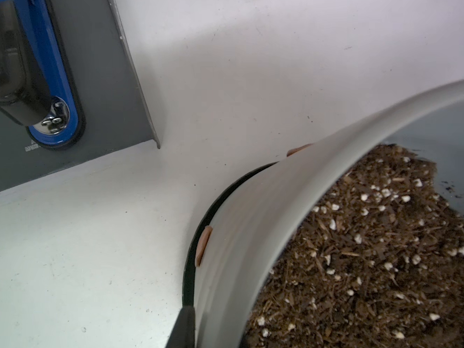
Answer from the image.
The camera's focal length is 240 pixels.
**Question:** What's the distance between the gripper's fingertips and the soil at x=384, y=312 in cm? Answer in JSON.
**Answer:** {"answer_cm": 10.2}

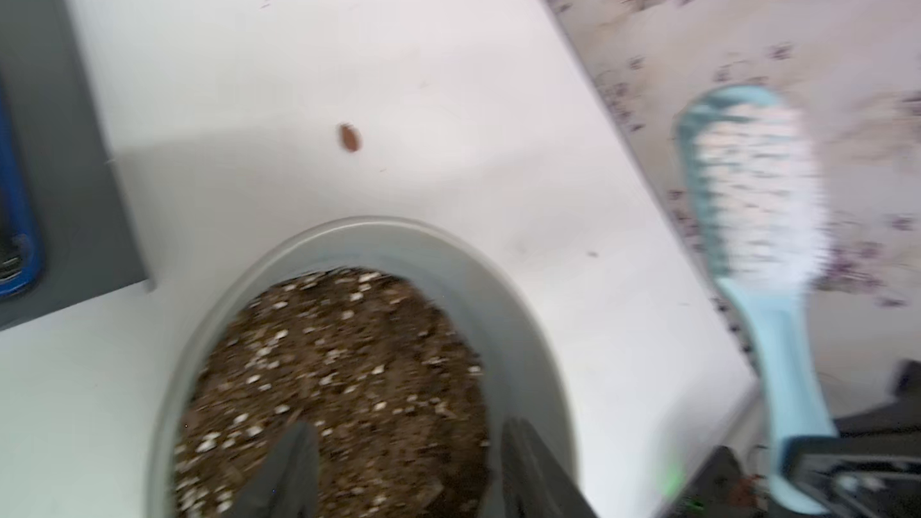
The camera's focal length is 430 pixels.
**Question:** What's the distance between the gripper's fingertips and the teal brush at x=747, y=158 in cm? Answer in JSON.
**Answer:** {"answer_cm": 14.2}

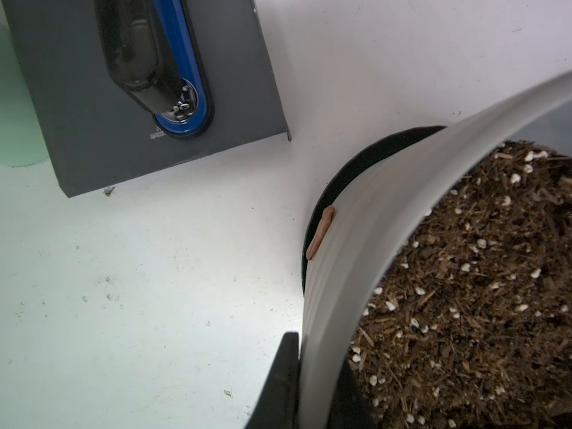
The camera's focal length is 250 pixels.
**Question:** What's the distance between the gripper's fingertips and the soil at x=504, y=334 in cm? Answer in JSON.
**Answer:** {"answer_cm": 11.4}

